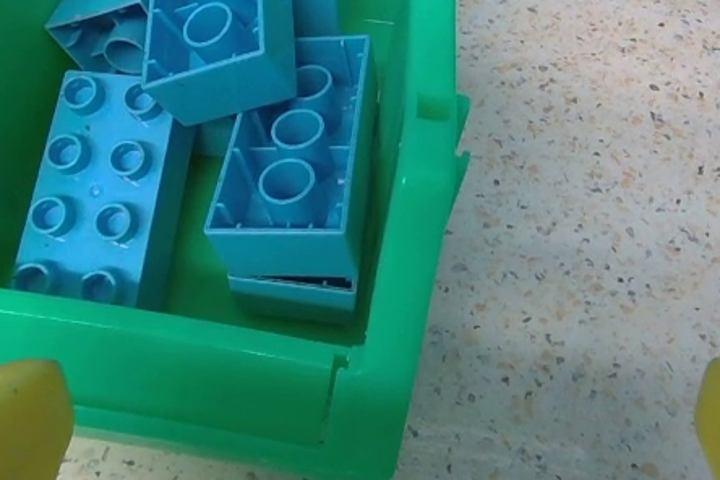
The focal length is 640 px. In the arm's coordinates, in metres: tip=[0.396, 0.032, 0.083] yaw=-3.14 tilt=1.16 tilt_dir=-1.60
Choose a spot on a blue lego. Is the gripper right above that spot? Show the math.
Blue lego: at (98, 239)
Going straight down, the gripper lands at: (367, 461)
Gap right in the image ~ -0.065 m
Gap up in the image ~ 0.050 m
Image right, in the arm's axes = (cos(yaw), sin(yaw)) = (cos(-3.14), sin(-3.14)) = (-1.000, -0.002)
Image up, in the arm's axes = (-sin(yaw), cos(yaw)) = (0.002, -1.000)
Move = gap right * image right + gap up * image up = -0.065 * (-1.000, -0.002) + 0.050 * (0.002, -1.000) = (0.065, -0.050) m
New position = tip + move = (0.396, 0.032) + (0.065, -0.050) = (0.461, -0.018) m
Distance to move = sqrt(0.065**2 + (-0.050)**2) = 0.082 m
Lined up (within 0.02 m)? 0.082 >= 0.02, so no
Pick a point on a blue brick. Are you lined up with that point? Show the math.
Blue brick: at (98, 23)
Going straight down, the gripper lands at: (367, 461)
Gap right in the image ~ -0.075 m
Gap up in the image ~ 0.105 m
Image right, in the arm's axes = (cos(yaw), sin(yaw)) = (cos(-3.14), sin(-3.14)) = (-1.000, -0.002)
Image up, in the arm's axes = (-sin(yaw), cos(yaw)) = (0.002, -1.000)
Move = gap right * image right + gap up * image up = -0.075 * (-1.000, -0.002) + 0.105 * (0.002, -1.000) = (0.075, -0.105) m
New position = tip + move = (0.396, 0.032) + (0.075, -0.105) = (0.471, -0.073) m
Distance to move = sqrt(0.075**2 + (-0.105)**2) = 0.129 m
Lined up (within 0.02 m)? 0.129 >= 0.02, so no
